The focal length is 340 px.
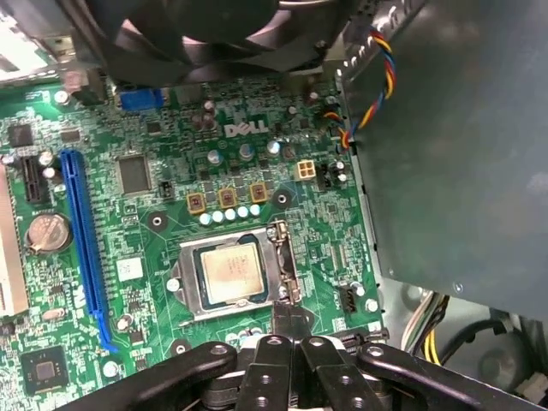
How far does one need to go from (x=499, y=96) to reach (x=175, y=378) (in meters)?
0.134

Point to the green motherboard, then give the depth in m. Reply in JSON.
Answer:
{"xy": [170, 172], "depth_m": 0.201}

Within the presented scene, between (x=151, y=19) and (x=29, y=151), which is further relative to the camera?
(x=29, y=151)

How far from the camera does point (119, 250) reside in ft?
0.635

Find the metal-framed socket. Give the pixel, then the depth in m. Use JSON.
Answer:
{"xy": [282, 270], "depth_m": 0.206}

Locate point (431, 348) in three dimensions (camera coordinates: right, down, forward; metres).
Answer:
(0.092, 0.079, 0.194)

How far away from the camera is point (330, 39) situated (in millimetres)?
141

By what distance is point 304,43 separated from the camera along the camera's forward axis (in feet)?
0.479

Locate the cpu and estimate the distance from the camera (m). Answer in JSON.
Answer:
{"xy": [229, 272], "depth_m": 0.196}

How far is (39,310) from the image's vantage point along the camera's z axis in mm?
185

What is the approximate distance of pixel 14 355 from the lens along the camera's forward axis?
0.596 ft

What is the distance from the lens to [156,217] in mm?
198

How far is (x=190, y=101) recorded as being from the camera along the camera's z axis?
0.204 meters

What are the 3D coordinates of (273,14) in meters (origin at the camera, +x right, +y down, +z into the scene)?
(0.000, -0.069, 0.118)

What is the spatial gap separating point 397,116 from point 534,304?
104mm

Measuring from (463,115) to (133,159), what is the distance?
6.64 inches

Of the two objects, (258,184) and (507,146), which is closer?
(507,146)

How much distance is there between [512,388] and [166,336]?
0.240 m

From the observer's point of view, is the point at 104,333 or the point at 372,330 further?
the point at 372,330

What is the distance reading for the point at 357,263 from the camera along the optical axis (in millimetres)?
216
